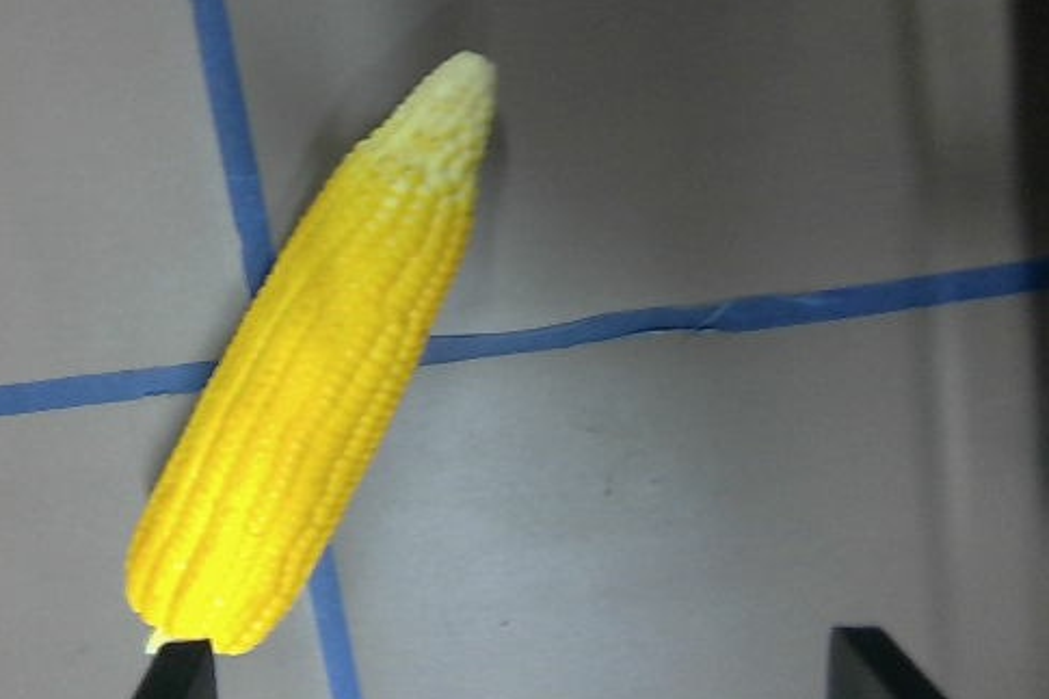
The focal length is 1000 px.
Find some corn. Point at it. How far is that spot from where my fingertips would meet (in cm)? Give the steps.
Where the fingertips would meet: pixel (514, 656), depth ≈ 16.0 cm
Corn: pixel (273, 453), depth ≈ 26.8 cm
Ahead = object depth - fingertip depth = 26.8 - 16.0 = 10.8 cm
Right of the fingertips ≈ -5.6 cm
Down from the fingertips ≈ -1.5 cm
Total distance = √(ahead² + right² + down²) = √(10.8² + (-5.6)² + (-1.5)²) = 12.3 cm
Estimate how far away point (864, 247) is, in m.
0.301
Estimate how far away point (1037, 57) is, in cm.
28.6
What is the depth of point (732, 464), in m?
0.320
